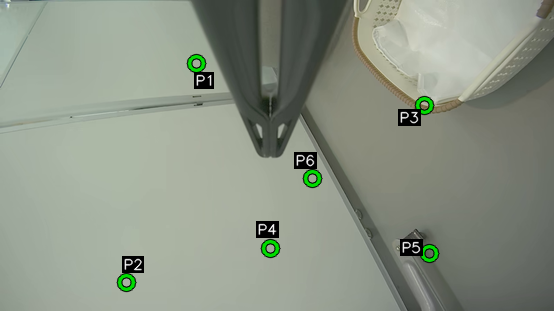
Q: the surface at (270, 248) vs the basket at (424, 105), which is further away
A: the surface at (270, 248)
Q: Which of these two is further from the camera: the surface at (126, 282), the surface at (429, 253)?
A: the surface at (429, 253)
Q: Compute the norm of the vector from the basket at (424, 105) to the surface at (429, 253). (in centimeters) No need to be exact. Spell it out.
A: forty-six centimetres
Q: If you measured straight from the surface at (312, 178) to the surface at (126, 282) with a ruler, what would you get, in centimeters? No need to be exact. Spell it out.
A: sixty-three centimetres
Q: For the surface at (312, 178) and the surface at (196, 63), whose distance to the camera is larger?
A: the surface at (196, 63)
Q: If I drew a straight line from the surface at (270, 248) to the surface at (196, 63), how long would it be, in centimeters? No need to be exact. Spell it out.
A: ninety-three centimetres
